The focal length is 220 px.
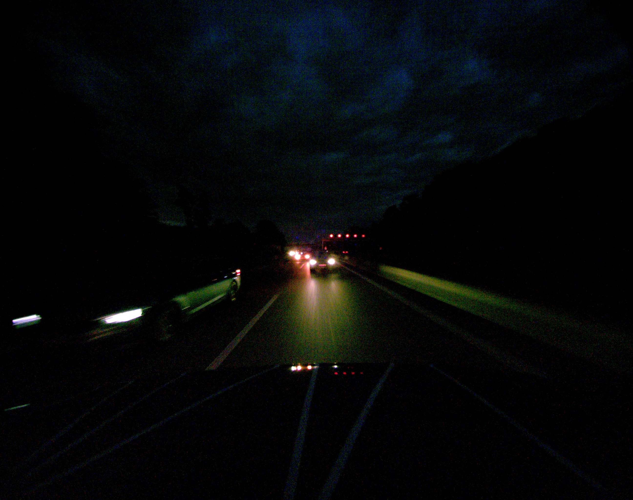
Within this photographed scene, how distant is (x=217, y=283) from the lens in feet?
19.0

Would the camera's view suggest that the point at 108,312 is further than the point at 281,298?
No

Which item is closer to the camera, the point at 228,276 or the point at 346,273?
the point at 228,276

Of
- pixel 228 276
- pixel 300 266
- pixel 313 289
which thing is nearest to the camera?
pixel 228 276

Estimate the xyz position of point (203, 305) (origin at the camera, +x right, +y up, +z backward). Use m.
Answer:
(-2.57, -1.19, -5.02)

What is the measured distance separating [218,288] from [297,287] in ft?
14.6

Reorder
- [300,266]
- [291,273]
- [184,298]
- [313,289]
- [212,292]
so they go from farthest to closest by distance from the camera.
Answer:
[300,266] → [291,273] → [313,289] → [212,292] → [184,298]

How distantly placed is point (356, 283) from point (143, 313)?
861 centimetres

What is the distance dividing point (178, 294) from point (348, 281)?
8275 millimetres

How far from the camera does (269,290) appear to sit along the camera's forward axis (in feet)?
30.7

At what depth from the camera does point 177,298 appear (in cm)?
421

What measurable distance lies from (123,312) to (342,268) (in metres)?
16.0

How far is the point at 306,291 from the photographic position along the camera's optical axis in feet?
29.6

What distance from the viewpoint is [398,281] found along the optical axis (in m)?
9.65

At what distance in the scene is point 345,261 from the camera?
26941mm

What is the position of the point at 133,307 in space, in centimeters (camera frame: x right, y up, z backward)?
(-293, -88, -354)

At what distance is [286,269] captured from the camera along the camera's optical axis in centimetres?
1979

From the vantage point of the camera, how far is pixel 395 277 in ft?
33.5

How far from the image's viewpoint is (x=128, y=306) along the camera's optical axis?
360cm

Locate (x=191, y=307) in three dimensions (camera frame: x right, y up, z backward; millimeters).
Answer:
(-2560, -1119, -4512)

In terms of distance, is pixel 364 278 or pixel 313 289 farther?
pixel 364 278

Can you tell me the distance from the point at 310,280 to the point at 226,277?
249 inches

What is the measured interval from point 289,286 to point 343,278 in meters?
3.61
